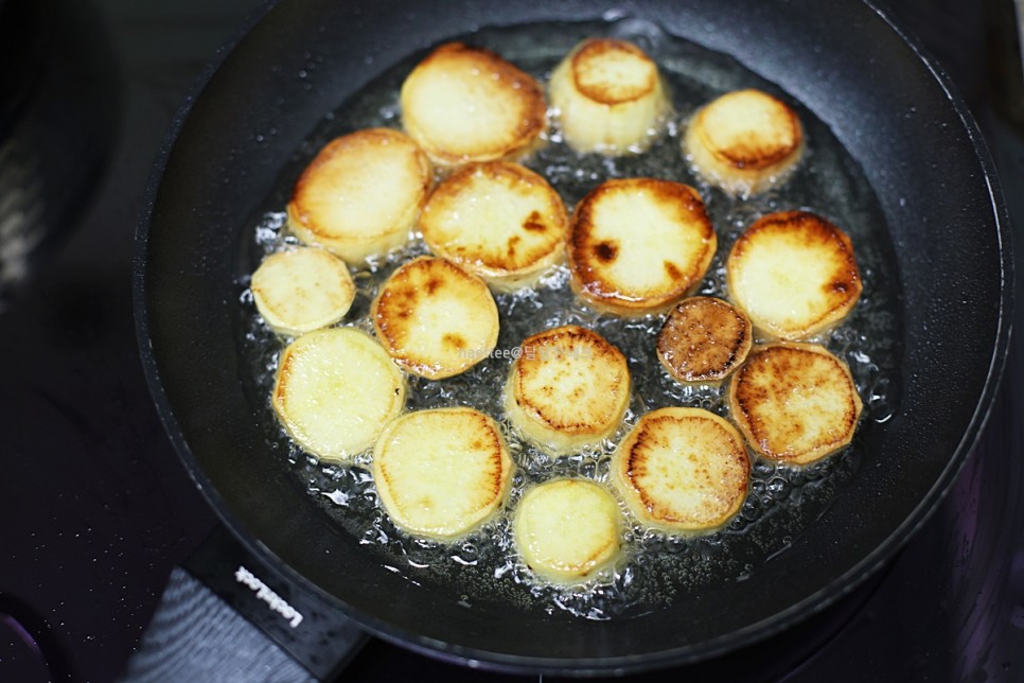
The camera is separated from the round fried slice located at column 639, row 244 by 46.5 cm.
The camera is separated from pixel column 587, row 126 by 49.2 cm.
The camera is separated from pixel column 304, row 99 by 50.9 cm.
